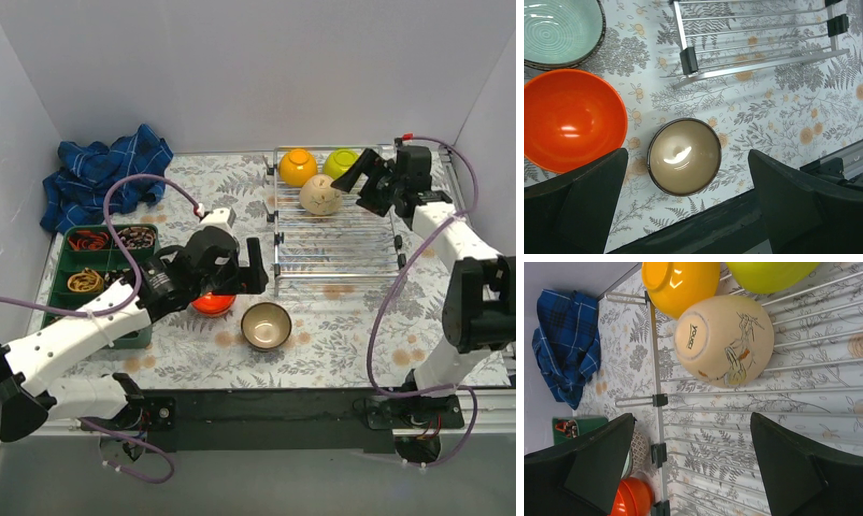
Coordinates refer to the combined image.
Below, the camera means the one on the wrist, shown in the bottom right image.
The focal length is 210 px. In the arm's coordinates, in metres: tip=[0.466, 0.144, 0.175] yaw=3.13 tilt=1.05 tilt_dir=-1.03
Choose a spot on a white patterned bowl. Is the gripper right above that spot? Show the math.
White patterned bowl: at (637, 446)
Where the gripper would land: (775, 402)
Error right in the image ≈ -0.247 m
Error up in the image ≈ -0.101 m
Image right, in the arm's axes = (cos(yaw), sin(yaw)) = (cos(3.13), sin(3.13)) = (-1.000, 0.012)
Image up, in the arm's axes = (-sin(yaw), cos(yaw)) = (-0.012, -1.000)
Move = error right × image right + error up × image up = -0.247 × (-1.000, 0.012) + (-0.101) × (-0.012, -1.000) = (0.248, 0.098) m
Goal = tip + move = (0.466, 0.144) + (0.248, 0.098) = (0.714, 0.242) m
Length of the move = √(0.248² + 0.098²) = 0.267 m
Lined up (within 0.02 m)? 0.267 ≥ 0.02, so no
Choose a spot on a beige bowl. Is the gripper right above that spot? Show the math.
Beige bowl: at (725, 341)
Where the gripper would land: (775, 402)
Error right in the image ≈ -0.011 m
Error up in the image ≈ 0.064 m
Image right, in the arm's axes = (cos(yaw), sin(yaw)) = (cos(3.13), sin(3.13)) = (-1.000, 0.012)
Image up, in the arm's axes = (-sin(yaw), cos(yaw)) = (-0.012, -1.000)
Move = error right × image right + error up × image up = -0.011 × (-1.000, 0.012) + 0.064 × (-0.012, -1.000) = (0.010, -0.064) m
Goal = tip + move = (0.466, 0.144) + (0.010, -0.064) = (0.476, 0.080) m
Length of the move = √(0.010² + (-0.064)²) = 0.065 m
Lined up (within 0.02 m)? 0.065 ≥ 0.02, so no
